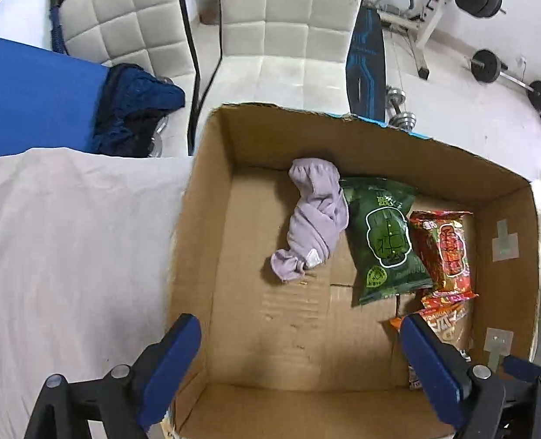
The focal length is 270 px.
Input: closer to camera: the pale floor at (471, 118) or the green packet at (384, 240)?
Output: green packet
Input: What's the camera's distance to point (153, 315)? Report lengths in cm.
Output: 26.0
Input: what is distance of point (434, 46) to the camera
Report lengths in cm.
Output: 135.9
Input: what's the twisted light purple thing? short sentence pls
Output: It's a crumpled piece of lilac cloth.
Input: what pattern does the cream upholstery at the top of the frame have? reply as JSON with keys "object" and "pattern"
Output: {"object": "cream upholstery", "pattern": "quilted grid of stitched squares"}
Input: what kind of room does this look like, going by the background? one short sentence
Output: It looks like a room with workout gear, with dumbbells or weights on a pale floor.
